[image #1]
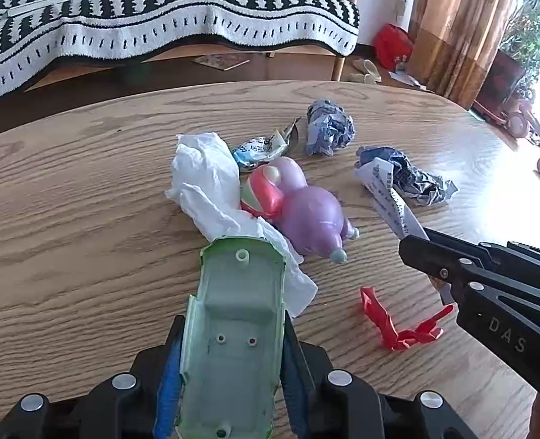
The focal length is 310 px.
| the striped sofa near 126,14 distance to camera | 65cm |
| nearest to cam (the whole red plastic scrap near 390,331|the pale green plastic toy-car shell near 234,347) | The pale green plastic toy-car shell |
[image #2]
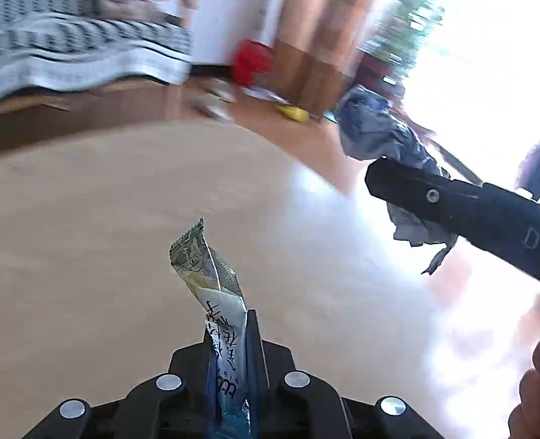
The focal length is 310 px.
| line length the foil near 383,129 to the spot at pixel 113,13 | 138cm |
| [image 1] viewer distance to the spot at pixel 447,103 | 49cm |
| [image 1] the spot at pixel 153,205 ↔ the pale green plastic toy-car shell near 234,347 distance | 14cm |
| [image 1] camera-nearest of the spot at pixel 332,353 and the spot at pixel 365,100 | The spot at pixel 332,353 |
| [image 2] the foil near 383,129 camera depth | 13cm |
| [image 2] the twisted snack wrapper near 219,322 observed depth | 10cm |
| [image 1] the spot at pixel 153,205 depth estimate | 20cm |
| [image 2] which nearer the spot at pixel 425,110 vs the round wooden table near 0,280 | The round wooden table near 0,280 |
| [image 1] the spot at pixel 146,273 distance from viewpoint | 17cm |
